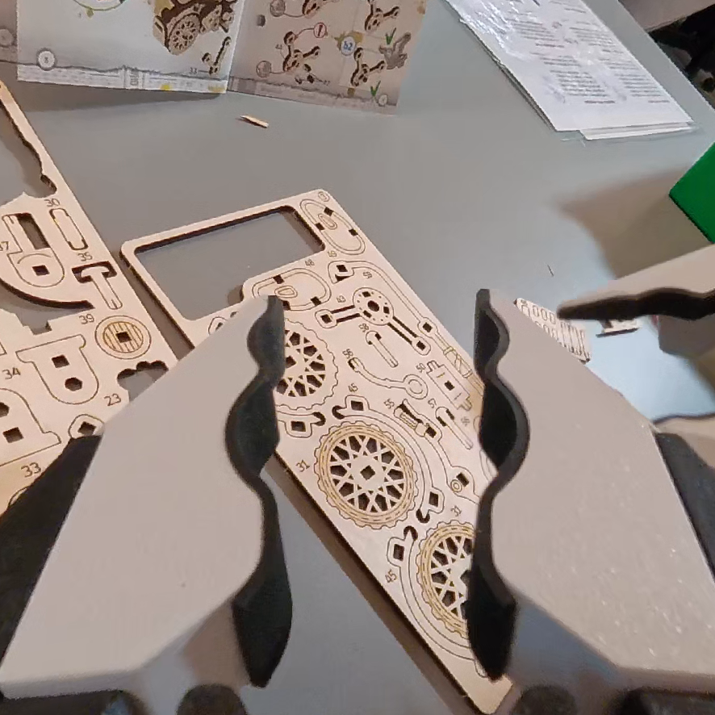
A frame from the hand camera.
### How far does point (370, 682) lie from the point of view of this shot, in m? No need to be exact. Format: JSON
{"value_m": 0.16}

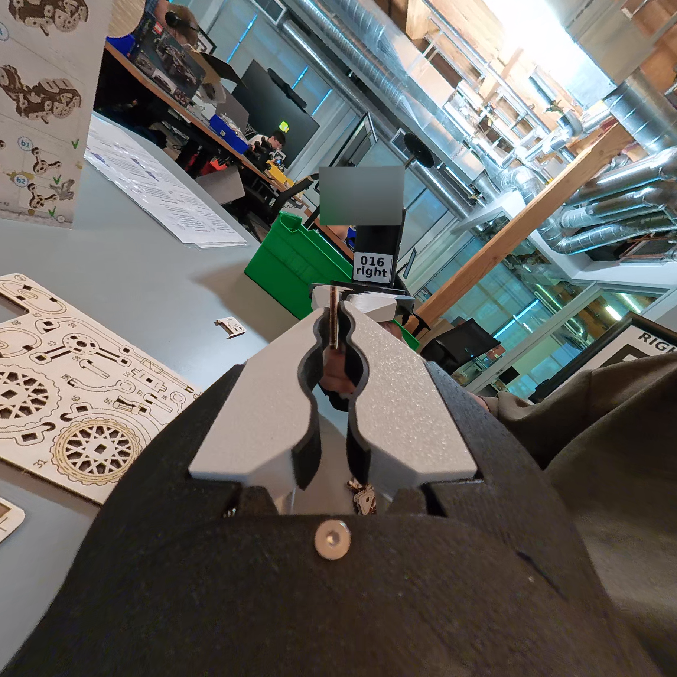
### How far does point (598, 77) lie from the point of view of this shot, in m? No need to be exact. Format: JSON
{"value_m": 1.87}

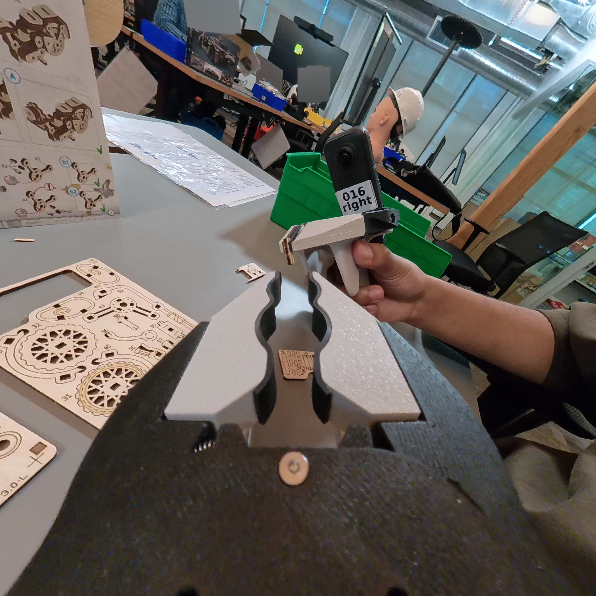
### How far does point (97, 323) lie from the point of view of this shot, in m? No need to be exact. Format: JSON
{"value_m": 0.17}

